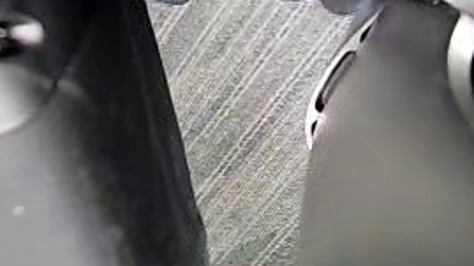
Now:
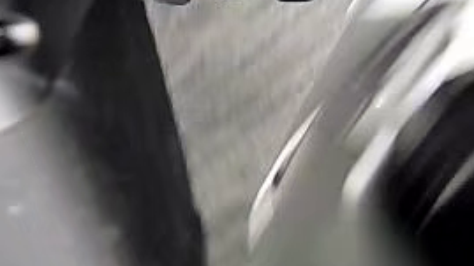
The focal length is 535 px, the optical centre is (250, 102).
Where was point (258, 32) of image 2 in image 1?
[225, 73]
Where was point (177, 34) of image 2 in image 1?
hidden
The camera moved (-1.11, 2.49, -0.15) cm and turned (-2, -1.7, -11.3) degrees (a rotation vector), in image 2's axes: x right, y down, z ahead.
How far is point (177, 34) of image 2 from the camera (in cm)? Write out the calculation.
Match in image 1: hidden, so can't triangulate
Depth by eye: about 70.9 cm
